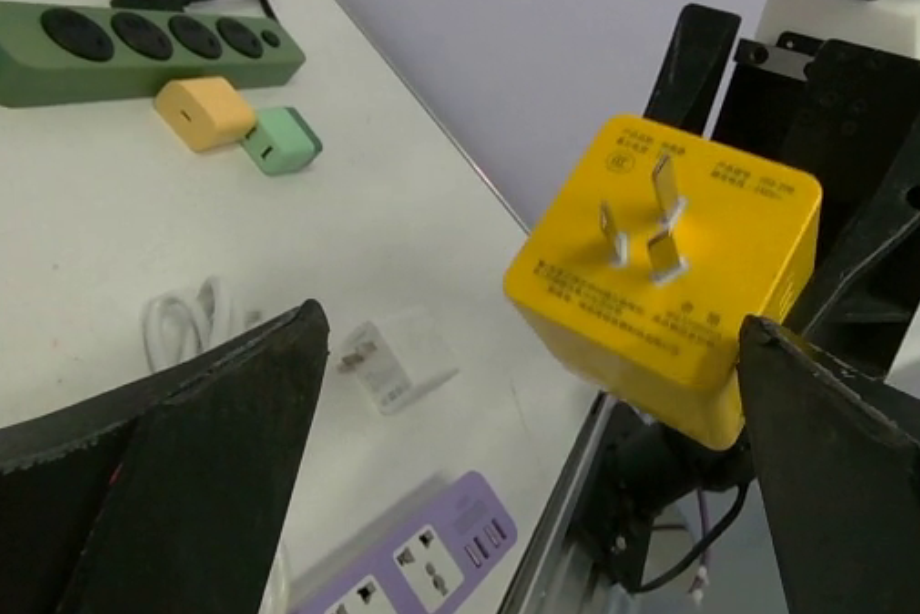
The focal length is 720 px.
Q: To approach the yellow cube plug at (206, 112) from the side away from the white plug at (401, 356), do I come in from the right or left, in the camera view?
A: left
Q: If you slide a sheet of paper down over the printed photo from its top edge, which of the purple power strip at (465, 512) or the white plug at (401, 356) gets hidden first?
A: the white plug
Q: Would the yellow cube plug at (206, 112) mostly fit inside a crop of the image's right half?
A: no
